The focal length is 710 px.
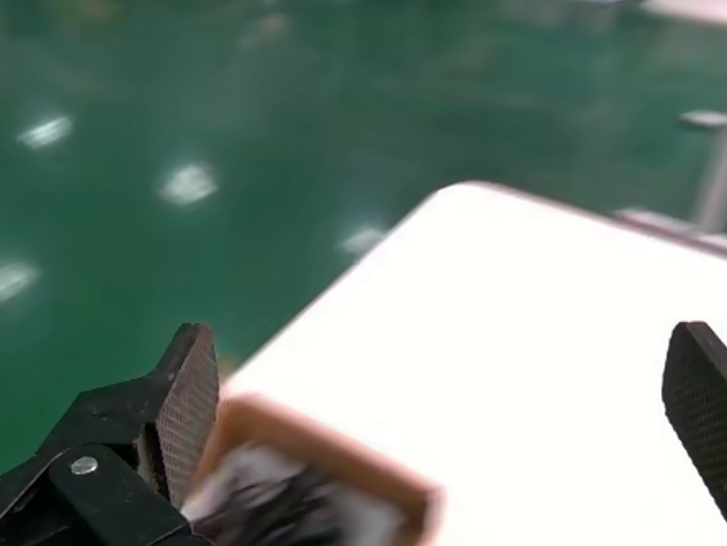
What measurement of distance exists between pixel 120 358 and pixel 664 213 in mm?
1554

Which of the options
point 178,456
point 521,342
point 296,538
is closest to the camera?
point 178,456

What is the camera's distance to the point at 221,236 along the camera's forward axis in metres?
1.913

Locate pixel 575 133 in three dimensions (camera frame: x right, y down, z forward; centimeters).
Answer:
(74.6, -48.8, 247.1)

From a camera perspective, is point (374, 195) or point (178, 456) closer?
point (178, 456)

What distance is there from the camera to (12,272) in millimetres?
1738

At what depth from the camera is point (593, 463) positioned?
0.545m

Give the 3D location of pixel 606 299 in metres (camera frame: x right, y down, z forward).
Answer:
(0.245, 0.027, 0.702)

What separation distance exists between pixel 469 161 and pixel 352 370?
1763 millimetres

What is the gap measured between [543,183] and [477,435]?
174.9 cm

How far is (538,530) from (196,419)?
419 mm

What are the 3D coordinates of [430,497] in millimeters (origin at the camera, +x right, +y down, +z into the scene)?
(48, 159, 494)

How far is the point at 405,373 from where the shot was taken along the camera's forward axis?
624 millimetres

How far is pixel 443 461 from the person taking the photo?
549 mm

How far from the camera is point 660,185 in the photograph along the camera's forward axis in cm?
220.0

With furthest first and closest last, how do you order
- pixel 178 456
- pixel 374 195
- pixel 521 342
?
pixel 374 195 > pixel 521 342 > pixel 178 456

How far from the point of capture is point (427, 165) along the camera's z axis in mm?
2259

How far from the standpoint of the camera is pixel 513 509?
0.514 meters

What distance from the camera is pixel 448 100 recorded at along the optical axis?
2.642 metres

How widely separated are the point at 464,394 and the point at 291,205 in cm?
150.0

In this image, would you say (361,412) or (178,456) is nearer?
(178,456)

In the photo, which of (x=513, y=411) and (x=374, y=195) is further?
(x=374, y=195)

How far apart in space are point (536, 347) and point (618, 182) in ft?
5.699
